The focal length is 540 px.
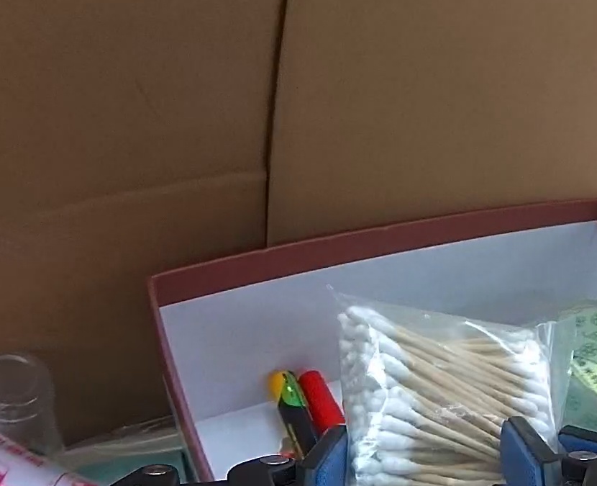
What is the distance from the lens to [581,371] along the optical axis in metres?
0.24

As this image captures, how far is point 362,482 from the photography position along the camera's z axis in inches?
5.04

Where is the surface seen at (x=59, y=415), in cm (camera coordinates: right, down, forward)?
(-14.0, 9.0, 27.2)

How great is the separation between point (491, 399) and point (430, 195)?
0.508 feet

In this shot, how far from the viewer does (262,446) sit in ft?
0.90

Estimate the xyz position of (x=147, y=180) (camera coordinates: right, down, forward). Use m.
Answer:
(-0.065, -0.027, 0.222)

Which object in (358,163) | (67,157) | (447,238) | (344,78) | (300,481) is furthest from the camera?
(447,238)

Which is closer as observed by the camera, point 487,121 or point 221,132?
point 221,132

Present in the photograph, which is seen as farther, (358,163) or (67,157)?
(358,163)

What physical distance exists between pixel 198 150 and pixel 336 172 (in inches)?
2.61

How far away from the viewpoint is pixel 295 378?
0.29 m

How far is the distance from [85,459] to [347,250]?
192 mm

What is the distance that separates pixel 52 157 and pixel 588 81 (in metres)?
0.27

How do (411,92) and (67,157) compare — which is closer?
(67,157)

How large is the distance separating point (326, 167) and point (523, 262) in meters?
0.15

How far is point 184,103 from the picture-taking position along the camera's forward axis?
0.21m

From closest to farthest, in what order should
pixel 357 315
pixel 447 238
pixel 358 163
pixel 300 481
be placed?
pixel 300 481 < pixel 357 315 < pixel 358 163 < pixel 447 238

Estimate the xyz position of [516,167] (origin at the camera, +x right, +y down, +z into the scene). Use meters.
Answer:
(0.119, -0.044, 0.279)

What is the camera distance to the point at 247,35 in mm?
201

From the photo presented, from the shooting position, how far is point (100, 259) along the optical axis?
9.22 inches

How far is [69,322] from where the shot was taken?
0.802ft

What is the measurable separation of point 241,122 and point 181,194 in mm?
40

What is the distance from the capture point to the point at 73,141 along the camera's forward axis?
0.20 meters
